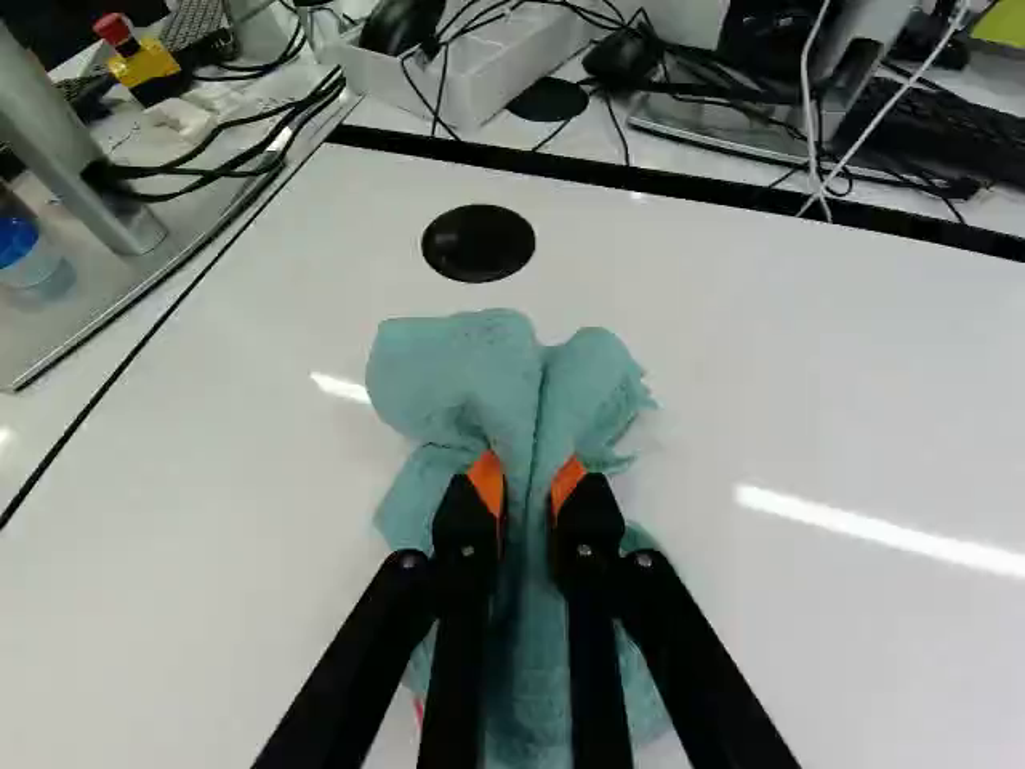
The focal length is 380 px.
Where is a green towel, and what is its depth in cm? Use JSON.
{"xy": [506, 407], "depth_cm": 15.2}
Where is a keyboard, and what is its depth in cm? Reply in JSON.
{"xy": [934, 127], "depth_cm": 31.9}
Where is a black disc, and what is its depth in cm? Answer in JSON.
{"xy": [474, 244], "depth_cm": 28.6}
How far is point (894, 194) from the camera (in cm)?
32.6
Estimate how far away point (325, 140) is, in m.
0.361
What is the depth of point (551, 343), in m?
0.241
